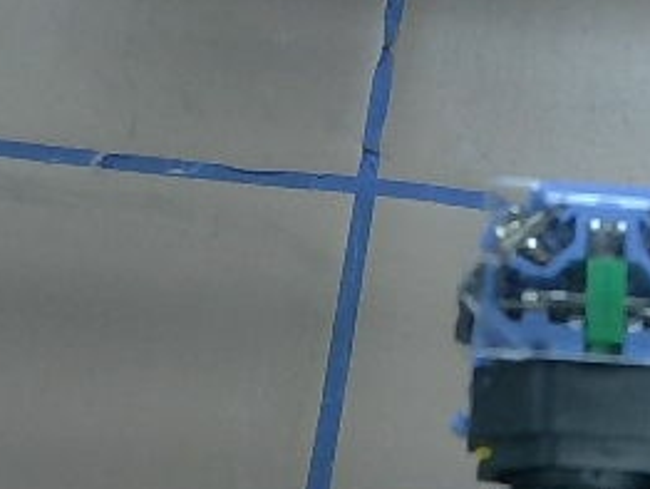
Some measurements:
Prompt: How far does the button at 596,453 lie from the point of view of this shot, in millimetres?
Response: 131 millimetres

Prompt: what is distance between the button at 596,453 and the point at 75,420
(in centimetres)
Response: 41.8 centimetres

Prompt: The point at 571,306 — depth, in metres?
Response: 0.140 metres

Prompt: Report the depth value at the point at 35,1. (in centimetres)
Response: 65.1 centimetres

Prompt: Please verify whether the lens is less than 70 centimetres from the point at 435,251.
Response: yes

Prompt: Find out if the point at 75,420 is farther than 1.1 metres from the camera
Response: no

